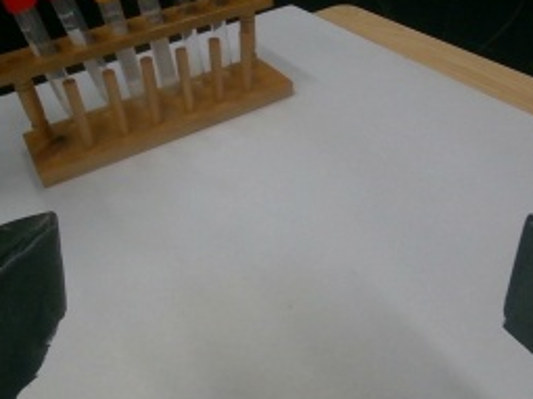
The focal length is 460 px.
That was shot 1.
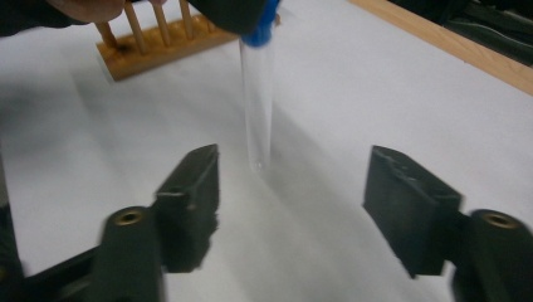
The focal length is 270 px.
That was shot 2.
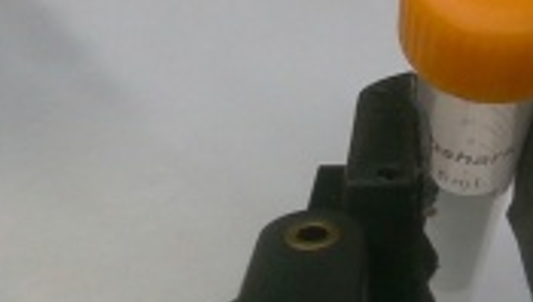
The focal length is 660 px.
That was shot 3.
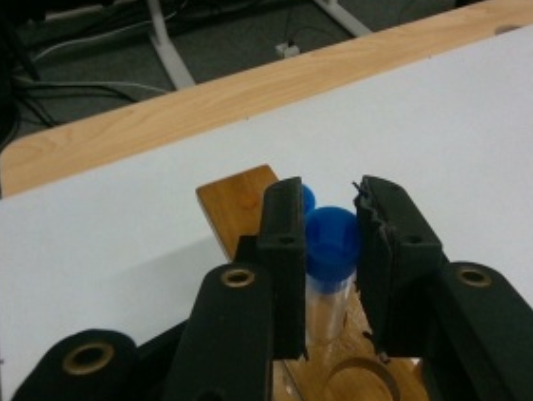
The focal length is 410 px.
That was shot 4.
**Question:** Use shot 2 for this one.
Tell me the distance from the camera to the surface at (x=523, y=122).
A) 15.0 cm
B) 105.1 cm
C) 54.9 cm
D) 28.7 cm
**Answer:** D

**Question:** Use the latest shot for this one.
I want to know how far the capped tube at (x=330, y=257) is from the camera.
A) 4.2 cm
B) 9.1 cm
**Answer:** B

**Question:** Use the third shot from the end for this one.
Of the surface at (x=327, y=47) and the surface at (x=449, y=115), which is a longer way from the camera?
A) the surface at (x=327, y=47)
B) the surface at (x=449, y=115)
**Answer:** A

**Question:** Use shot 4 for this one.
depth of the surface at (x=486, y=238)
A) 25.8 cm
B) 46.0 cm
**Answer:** A

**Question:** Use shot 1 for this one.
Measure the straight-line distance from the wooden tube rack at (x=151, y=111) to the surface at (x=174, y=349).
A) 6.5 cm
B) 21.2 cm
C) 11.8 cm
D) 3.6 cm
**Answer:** B

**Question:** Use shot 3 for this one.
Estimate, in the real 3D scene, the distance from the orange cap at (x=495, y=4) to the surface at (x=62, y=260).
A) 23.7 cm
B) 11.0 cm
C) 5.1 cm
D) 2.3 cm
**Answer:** A

